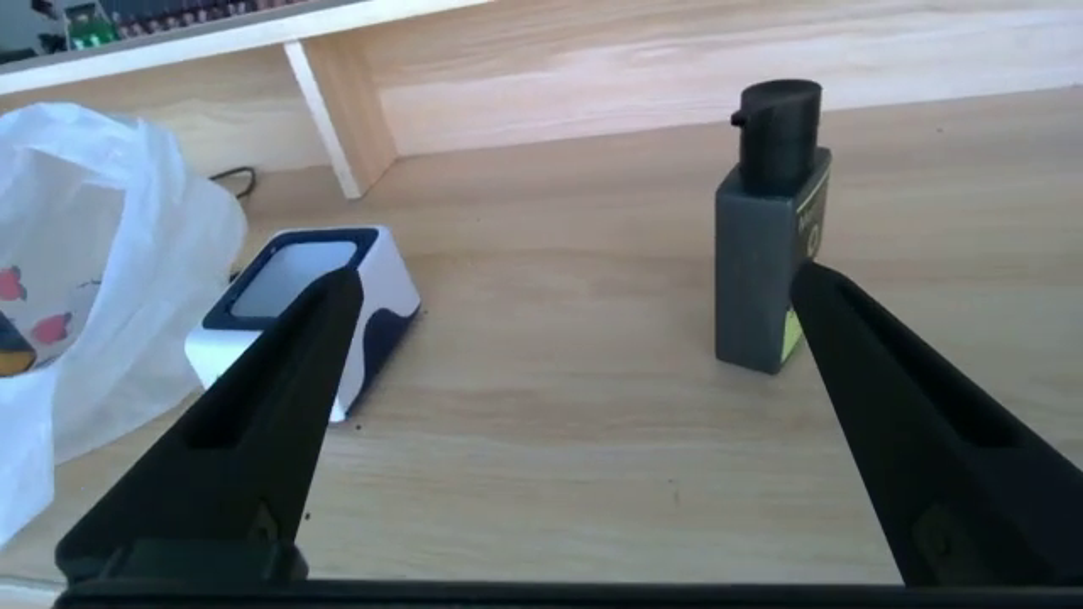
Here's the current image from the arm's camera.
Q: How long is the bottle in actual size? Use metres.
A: A ruler laid along the bottle would read about 0.132 metres.
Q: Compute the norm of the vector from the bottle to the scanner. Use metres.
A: Straight-line distance, the bottle to the scanner: 0.195 metres.
